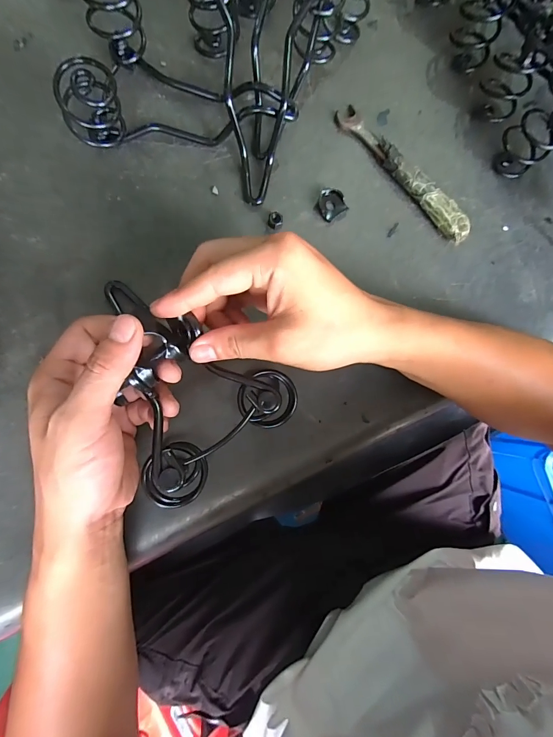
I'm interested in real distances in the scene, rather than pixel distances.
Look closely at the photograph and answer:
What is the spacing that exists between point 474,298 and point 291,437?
22.0cm

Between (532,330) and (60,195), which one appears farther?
(532,330)

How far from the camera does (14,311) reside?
28.4cm

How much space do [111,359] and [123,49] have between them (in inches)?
11.94

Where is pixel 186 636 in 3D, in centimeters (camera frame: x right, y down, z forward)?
(-10.2, 30.2, 39.0)

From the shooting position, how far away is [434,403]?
0.322 metres

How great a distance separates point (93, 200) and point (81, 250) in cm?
4.7

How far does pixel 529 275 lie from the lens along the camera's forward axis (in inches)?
13.43

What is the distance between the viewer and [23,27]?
1.017ft

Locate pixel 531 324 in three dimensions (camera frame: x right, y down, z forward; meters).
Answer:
(0.244, -0.042, 0.331)

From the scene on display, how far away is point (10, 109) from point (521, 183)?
48.3 cm

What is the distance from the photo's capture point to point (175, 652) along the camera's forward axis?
381mm

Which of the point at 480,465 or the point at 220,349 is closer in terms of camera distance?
the point at 220,349

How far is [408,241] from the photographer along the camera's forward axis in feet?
1.091

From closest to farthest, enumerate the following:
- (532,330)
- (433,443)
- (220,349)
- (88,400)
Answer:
(88,400) → (220,349) → (532,330) → (433,443)

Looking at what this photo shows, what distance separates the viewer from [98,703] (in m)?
0.245

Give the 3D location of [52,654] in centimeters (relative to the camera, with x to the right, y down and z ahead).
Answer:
(-14.2, 18.1, 21.9)

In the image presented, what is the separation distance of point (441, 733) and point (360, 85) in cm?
56.1

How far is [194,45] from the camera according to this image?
327 mm

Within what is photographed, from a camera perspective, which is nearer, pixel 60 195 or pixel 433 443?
pixel 60 195

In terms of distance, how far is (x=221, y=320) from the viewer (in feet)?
0.808

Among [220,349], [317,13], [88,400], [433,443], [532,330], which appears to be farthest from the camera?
[433,443]

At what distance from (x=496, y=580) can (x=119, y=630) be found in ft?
1.020
